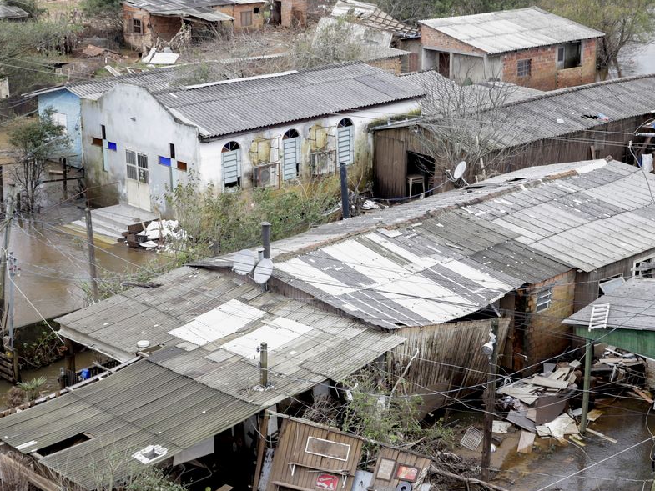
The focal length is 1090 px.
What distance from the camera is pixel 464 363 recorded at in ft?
58.5

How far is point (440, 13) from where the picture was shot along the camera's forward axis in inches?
1824

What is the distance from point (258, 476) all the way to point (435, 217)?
753 centimetres

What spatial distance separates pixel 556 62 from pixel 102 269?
19.5 meters

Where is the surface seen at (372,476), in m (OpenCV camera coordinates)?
(0.60, 3.08, 14.45)

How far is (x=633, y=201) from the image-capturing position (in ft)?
74.9

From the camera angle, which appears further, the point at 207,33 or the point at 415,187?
the point at 207,33

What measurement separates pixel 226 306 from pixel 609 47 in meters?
29.1

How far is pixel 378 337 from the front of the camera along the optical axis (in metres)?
16.5

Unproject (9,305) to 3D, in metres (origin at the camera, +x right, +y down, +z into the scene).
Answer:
(-5.67, 1.08, 19.93)

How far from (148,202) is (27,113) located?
10674 mm

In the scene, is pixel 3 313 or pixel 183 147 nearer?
pixel 3 313

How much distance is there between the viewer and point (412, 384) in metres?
16.9

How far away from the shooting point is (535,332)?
1928 cm

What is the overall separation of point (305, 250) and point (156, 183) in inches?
374

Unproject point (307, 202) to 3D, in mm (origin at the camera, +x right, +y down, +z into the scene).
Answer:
(-425, -942, 23691)

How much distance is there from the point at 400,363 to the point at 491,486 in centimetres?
231

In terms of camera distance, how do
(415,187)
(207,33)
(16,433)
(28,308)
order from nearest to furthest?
(16,433), (28,308), (415,187), (207,33)

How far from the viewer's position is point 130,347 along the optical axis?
1678 centimetres

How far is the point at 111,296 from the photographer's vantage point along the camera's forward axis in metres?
19.2

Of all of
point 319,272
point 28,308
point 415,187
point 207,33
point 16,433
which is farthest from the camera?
point 207,33

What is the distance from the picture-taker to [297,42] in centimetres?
3731
